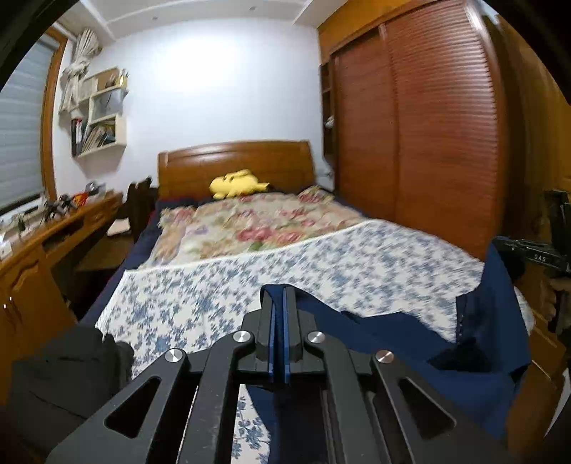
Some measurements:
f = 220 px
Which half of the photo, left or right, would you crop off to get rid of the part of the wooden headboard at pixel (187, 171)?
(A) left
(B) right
(A) left
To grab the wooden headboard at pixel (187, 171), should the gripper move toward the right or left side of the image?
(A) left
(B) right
(A) left
